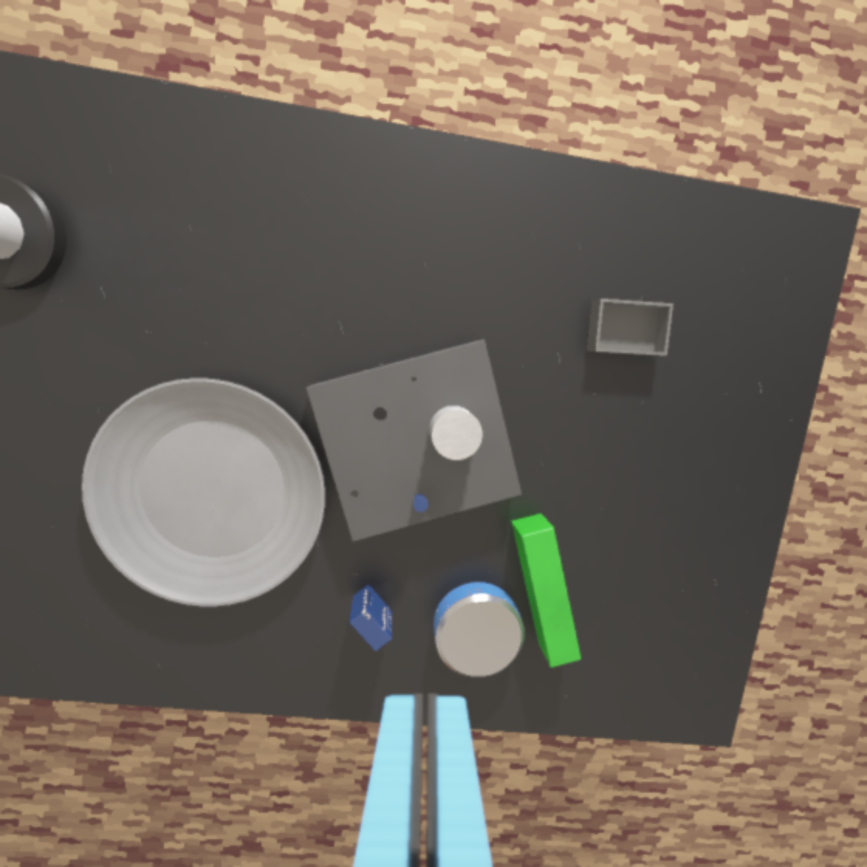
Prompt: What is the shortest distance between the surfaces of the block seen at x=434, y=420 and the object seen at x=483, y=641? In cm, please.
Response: 8.3

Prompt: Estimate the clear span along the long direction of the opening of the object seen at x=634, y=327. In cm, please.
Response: 6.3

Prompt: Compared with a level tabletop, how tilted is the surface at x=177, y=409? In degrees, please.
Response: 25

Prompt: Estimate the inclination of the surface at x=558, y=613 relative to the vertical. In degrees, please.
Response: 90

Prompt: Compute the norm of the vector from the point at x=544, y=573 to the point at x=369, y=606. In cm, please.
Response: 16.3

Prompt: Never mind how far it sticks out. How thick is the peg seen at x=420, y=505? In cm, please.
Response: 1.3

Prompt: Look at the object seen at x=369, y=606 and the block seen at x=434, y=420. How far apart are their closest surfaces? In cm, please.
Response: 5.7

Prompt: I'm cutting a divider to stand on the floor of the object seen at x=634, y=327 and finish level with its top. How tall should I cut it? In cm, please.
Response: 2.0

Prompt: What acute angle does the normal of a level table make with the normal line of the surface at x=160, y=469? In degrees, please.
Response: 0

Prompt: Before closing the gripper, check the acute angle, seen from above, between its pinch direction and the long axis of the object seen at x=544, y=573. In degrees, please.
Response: 76

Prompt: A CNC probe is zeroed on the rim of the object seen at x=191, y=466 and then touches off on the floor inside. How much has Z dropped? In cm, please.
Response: 1.9

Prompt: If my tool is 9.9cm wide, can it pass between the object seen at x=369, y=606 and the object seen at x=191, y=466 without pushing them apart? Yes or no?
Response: no

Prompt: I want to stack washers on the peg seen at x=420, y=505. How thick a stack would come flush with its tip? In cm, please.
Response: 1.4

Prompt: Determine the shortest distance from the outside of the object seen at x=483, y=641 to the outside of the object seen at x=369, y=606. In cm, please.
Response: 4.2

